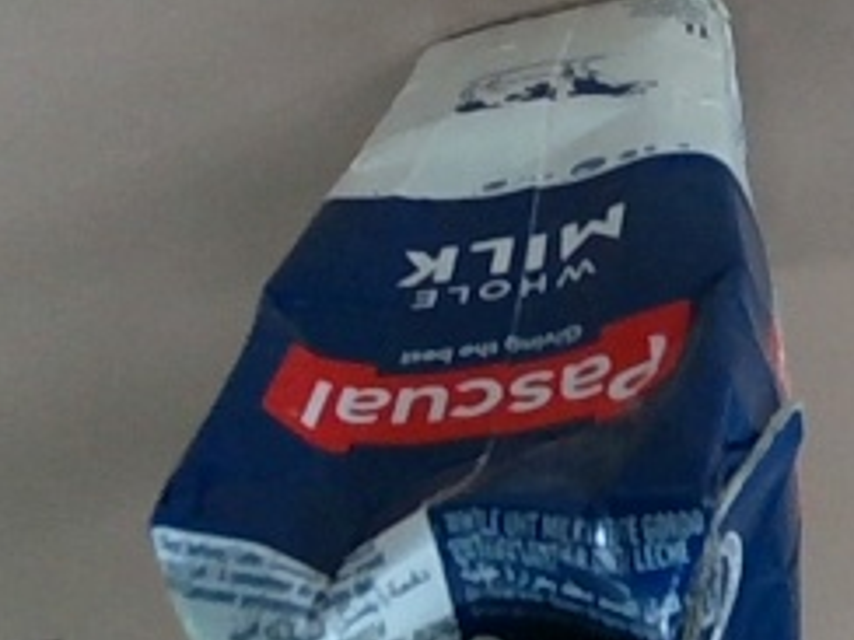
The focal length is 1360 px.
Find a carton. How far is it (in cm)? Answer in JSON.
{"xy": [512, 445], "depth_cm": 15.5}
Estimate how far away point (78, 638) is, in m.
0.41
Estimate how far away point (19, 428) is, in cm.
37.7
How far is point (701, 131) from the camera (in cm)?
23.5
